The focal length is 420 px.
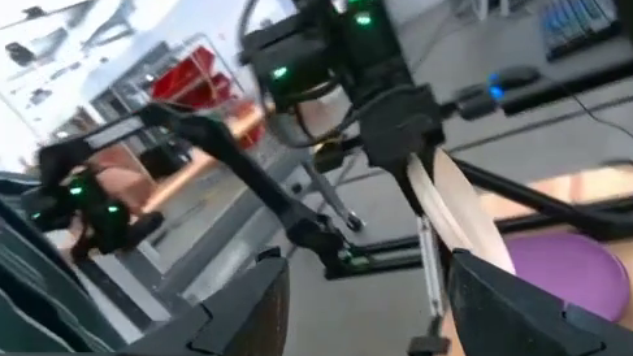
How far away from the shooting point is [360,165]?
3821mm

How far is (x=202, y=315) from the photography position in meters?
0.070

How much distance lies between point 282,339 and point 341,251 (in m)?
0.754

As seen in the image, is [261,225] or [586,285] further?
[261,225]

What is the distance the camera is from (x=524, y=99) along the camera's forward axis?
3.078 ft

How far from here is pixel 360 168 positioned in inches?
147.35

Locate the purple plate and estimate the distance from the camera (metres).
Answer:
[579,276], 0.533 metres

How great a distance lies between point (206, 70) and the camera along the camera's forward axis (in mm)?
4257

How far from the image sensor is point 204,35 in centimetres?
461.9

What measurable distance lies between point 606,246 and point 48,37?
432.5cm

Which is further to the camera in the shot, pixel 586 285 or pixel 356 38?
pixel 586 285

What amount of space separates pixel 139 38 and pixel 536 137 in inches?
144.94

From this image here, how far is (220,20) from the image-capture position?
4.741 m

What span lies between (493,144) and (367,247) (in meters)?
2.157

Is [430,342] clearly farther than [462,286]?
Yes

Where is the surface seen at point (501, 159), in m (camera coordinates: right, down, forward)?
(1.116, -0.113, 2.495)

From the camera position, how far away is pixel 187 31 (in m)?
4.512

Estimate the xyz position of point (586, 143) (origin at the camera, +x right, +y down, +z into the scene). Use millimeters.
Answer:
(1428, -182, 2153)
